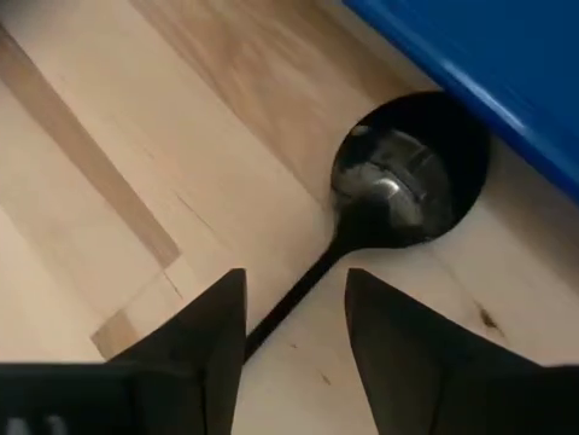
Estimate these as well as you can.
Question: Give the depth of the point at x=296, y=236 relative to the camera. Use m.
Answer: 0.120

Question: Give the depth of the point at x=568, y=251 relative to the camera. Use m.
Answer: 0.108

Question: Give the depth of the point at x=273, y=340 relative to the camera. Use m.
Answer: 0.116

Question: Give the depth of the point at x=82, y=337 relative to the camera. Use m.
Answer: 0.125

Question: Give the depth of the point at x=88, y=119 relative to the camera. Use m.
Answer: 0.137

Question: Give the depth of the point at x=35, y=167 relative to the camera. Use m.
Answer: 0.138

